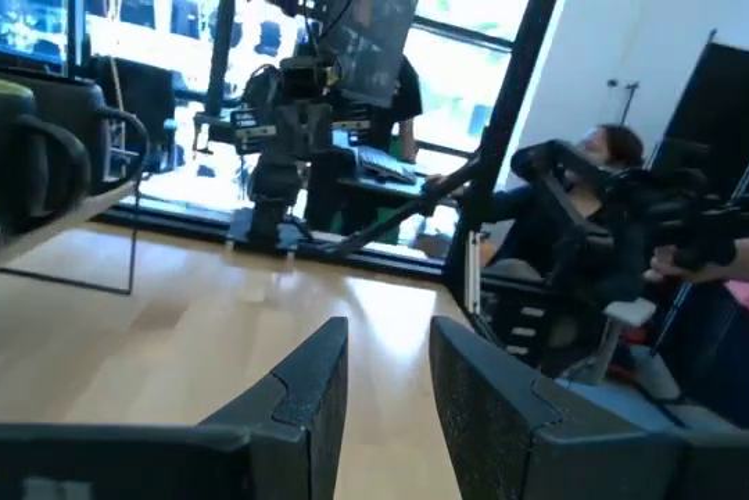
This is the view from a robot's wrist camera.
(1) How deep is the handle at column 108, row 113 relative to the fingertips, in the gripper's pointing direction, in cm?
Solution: 31.2
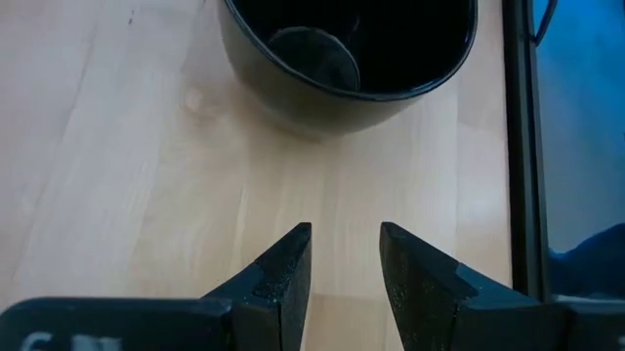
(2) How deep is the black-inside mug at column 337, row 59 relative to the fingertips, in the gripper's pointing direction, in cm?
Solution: 12.8
